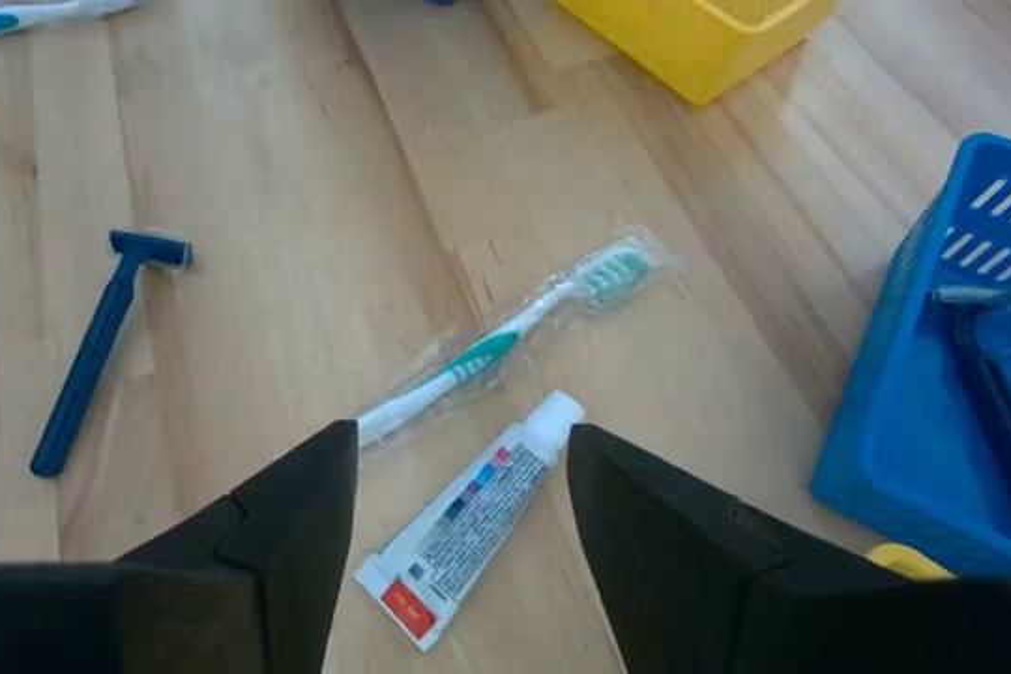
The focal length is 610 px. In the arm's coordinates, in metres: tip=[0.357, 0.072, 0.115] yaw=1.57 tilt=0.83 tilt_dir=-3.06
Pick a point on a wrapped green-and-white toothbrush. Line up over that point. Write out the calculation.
Wrapped green-and-white toothbrush: pixel (508, 337)
Spot straight below the gripper: (475, 540)
Offset right in the image ≈ 0.016 m
Offset up in the image ≈ 0.082 m
Image right, in the arm's axes = (cos(yaw), sin(yaw)) = (cos(1.57), sin(1.57)) = (0.001, 1.000)
Image up, in the arm's axes = (-sin(yaw), cos(yaw)) = (-1.000, 0.001)
Move = offset right × image right + offset up × image up = 0.016 × (0.001, 1.000) + 0.082 × (-1.000, 0.001) = (-0.082, 0.016) m
Target = tip + move = (0.357, 0.072) + (-0.082, 0.016) = (0.275, 0.088) m
Length of the move = √((-0.082)² + 0.016²) = 0.084 m
Already lined up (within 0.02 m)? 0.084 ≥ 0.02, so no
